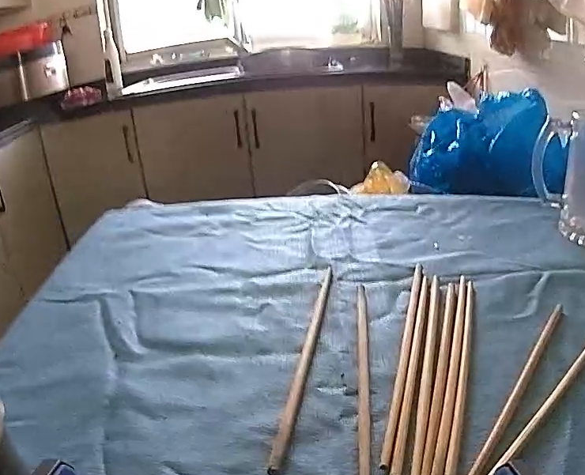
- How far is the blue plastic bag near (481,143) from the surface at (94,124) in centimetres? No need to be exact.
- Approximately 122 cm
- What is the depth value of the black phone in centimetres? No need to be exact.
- Not in frame
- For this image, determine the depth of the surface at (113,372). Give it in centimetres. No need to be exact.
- Approximately 34 cm
